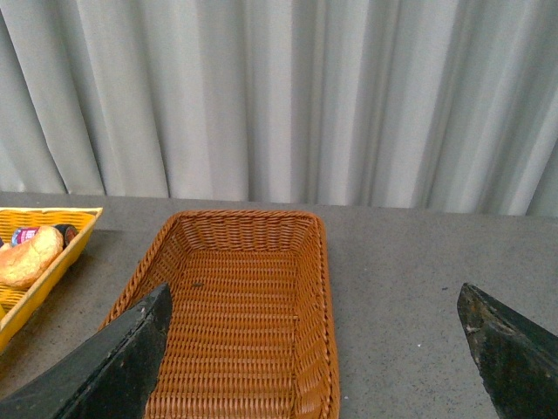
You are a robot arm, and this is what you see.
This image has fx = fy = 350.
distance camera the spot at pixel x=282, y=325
roughly 0.429 m
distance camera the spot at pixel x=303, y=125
roughly 0.666 m
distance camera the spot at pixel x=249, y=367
roughly 0.379 m
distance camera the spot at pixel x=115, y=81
roughly 0.603 m
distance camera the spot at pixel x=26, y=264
roughly 0.475 m
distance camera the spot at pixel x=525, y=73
roughly 0.581 m
